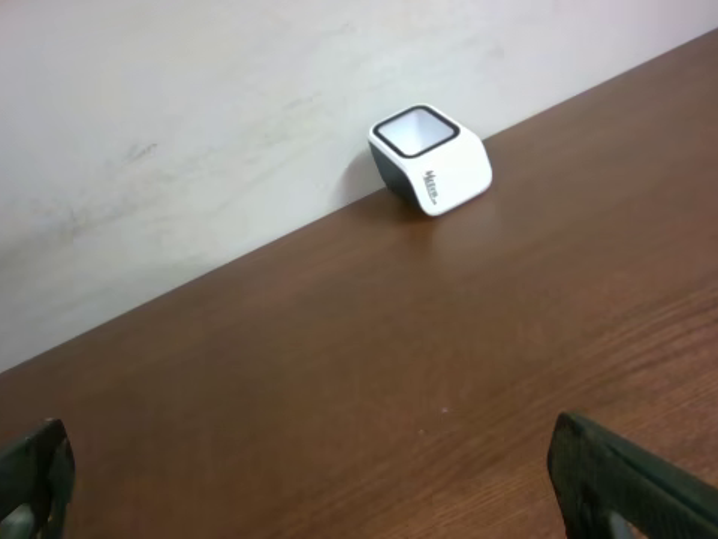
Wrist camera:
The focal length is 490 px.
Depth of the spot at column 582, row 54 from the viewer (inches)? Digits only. 26.5
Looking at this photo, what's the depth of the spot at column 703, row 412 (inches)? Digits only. 10.5
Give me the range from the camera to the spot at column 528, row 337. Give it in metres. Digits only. 0.349
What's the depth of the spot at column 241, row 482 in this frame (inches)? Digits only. 12.6
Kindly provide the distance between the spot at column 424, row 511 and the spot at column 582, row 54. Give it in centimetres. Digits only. 64.0
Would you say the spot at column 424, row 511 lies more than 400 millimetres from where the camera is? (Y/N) N
